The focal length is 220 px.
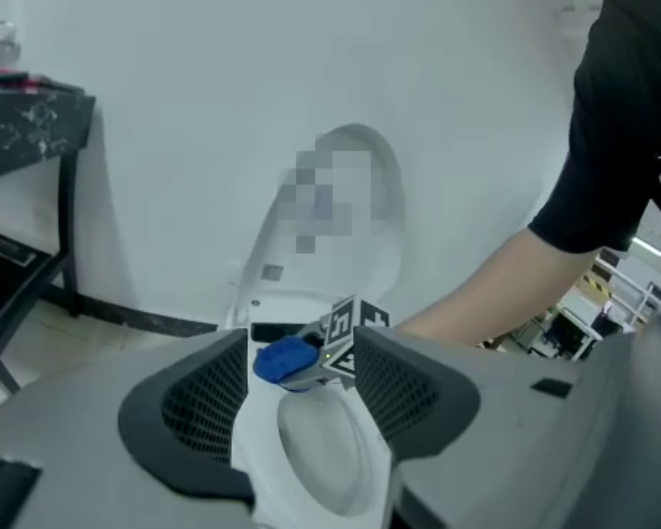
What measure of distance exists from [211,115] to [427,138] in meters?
0.665

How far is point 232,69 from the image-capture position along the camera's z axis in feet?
1.230

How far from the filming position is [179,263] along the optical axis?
0.660 meters

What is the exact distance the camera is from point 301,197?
0.485m

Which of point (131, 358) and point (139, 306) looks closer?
point (131, 358)

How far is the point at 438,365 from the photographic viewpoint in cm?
7.8

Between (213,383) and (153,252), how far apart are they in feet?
2.499

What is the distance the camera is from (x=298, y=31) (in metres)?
0.361

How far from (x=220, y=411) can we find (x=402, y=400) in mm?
80

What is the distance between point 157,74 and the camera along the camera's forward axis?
319 mm

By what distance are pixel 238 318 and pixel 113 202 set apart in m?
0.543

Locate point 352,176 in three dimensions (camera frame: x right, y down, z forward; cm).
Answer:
(5.8, -21.7, 52.3)

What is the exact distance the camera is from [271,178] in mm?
580

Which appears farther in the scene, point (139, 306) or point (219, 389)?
point (139, 306)

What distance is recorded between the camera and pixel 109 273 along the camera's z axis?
1.954 ft

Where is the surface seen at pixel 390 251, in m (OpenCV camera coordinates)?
(0.176, -0.036, 0.647)

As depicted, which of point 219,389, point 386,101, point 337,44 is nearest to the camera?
point 219,389
